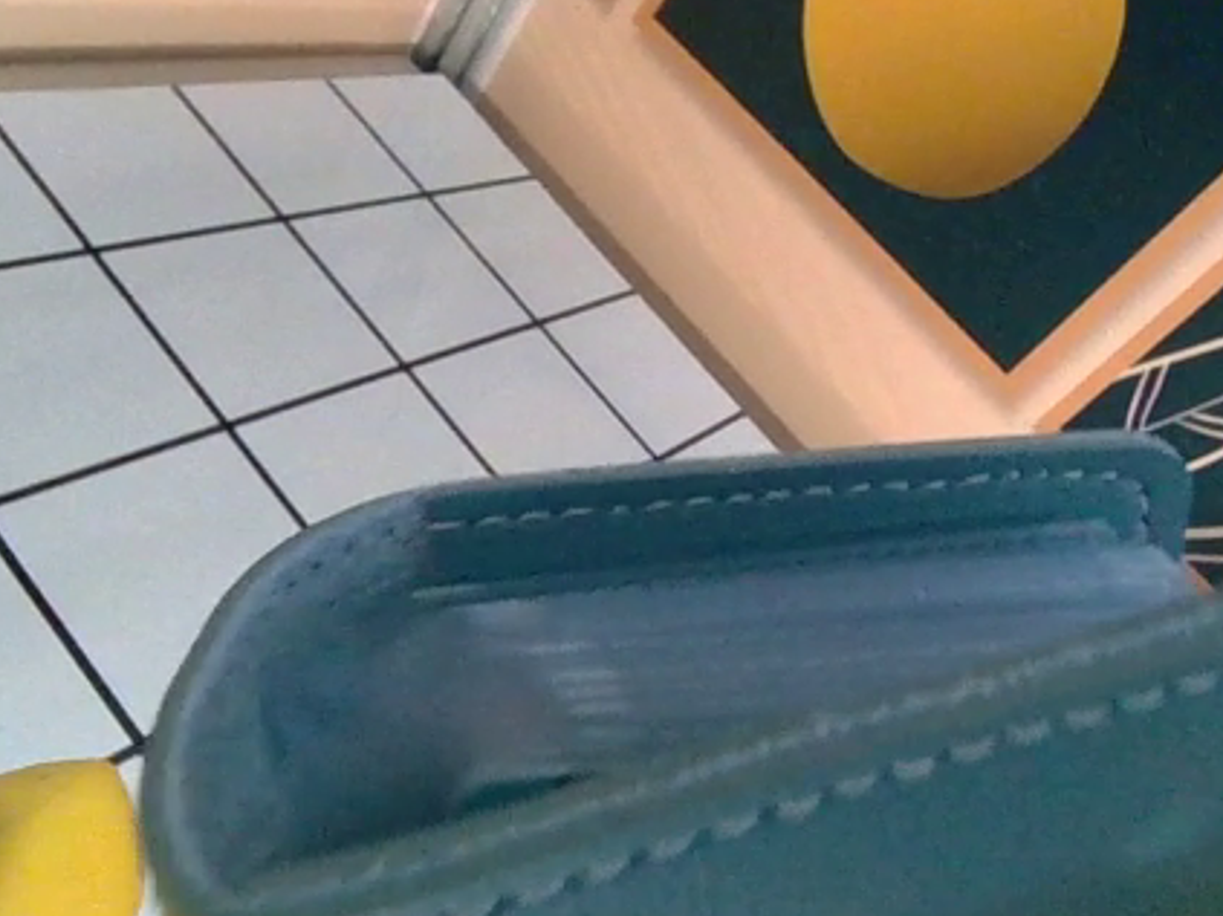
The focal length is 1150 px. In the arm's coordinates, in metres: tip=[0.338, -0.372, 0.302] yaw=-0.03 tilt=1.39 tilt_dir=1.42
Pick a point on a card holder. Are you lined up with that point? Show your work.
Card holder: at (845, 772)
Going straight down, the gripper lands at: (699, 821)
Gap right in the picture ≈ -0.011 m, ignoring height (the point only appears right of the landing spot because of the viewpoint)
Gap up in the picture ≈ -0.015 m, ignoring height (the point only appears above the landing spot because of the viewpoint)
Picture right, in the arm's axes = (cos(yaw), sin(yaw)) = (cos(-0.03), sin(-0.03)) = (1.000, -0.030)
Picture up, in the arm's axes = (-sin(yaw), cos(yaw)) = (0.030, 1.000)
Move = gap right × picture right + gap up × picture up = -0.011 × (1.000, -0.030) + (-0.015) × (0.030, 1.000) = (-0.011, -0.015) m
Goal = tip + move = (0.338, -0.372) + (-0.011, -0.015) = (0.327, -0.387) m
Length of the move = √((-0.011)² + (-0.015)²) = 0.019 m
Lined up (within 0.02 m)? 0.019 < 0.02, so yes
